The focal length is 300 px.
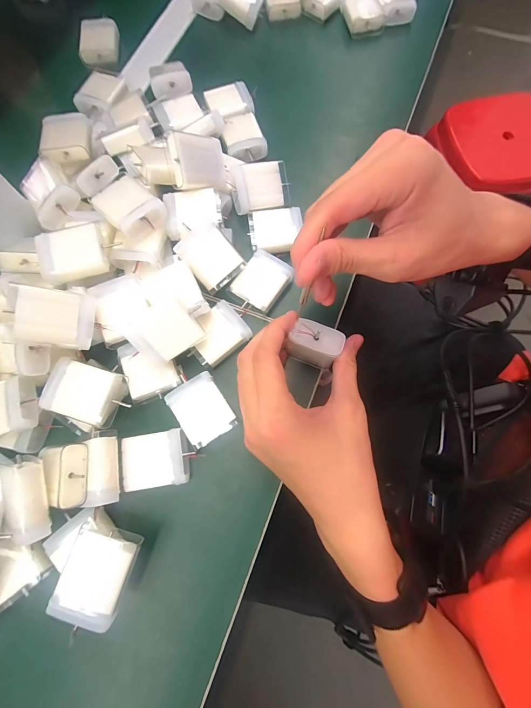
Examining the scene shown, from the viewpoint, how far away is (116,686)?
0.689 ft

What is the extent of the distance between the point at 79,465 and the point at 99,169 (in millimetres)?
259

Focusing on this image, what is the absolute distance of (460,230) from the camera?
0.574 feet

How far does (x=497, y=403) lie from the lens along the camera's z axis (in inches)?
13.77

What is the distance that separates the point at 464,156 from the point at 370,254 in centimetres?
81.1

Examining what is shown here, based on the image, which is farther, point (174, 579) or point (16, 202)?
point (16, 202)

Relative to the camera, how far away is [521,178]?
695 mm

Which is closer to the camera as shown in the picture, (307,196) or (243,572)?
(243,572)

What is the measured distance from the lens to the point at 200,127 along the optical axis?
29.6cm

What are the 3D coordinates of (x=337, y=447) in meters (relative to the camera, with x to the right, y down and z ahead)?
(0.046, 0.060, 0.196)

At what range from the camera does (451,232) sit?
0.567ft

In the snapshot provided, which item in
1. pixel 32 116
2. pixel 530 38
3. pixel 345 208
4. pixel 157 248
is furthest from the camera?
pixel 530 38

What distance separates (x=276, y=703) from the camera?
0.871m

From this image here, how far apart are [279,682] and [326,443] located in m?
1.171

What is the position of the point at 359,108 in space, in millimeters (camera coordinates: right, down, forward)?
(110, -287, 354)

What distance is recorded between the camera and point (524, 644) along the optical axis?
220 millimetres

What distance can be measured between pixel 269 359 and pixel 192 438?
0.314ft

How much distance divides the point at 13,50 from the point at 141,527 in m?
1.222

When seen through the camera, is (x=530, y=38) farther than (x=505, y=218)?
Yes

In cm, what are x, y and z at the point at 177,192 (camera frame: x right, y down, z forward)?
(-7.9, -14.4, 27.3)

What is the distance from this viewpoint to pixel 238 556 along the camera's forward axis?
0.230 m

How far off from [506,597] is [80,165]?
53.6cm

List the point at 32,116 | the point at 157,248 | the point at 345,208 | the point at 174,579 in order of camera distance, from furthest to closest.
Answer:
the point at 32,116
the point at 157,248
the point at 174,579
the point at 345,208
